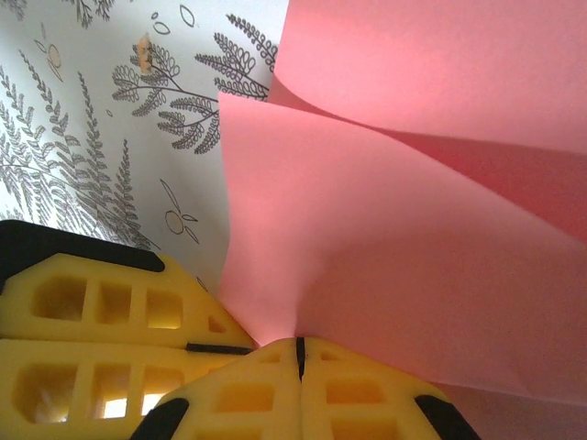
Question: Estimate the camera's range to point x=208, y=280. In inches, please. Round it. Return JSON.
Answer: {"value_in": 4}

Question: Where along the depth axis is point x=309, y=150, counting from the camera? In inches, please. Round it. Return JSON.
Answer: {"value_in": 3}

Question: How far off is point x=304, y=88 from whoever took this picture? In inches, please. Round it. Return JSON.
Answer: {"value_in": 3}

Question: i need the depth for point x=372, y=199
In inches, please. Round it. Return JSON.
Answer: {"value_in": 3}

